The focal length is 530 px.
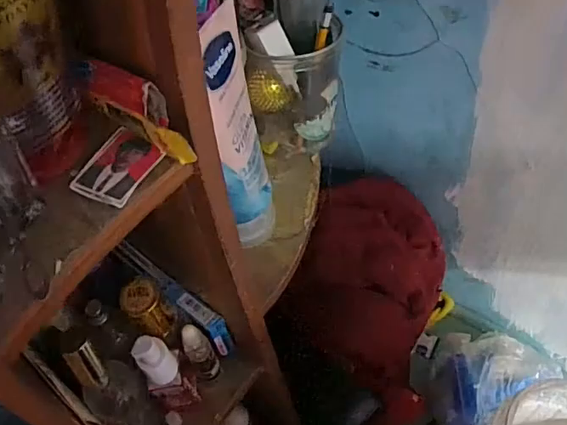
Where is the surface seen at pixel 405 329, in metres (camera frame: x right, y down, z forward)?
(0.133, 0.130, 0.559)

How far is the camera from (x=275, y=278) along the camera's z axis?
379 mm

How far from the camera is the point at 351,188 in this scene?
57.3 cm

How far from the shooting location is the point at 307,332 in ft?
1.849

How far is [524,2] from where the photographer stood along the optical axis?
34.4 cm

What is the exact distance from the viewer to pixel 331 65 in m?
0.404

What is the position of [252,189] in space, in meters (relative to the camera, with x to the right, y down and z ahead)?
(-0.022, -0.016, 0.360)

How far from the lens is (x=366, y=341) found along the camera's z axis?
1.835 ft

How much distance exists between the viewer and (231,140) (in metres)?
0.322

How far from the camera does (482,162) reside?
480mm

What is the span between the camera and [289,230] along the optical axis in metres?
0.410

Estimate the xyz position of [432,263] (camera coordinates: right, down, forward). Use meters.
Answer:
(0.165, 0.057, 0.563)

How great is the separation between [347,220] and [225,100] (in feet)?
0.933
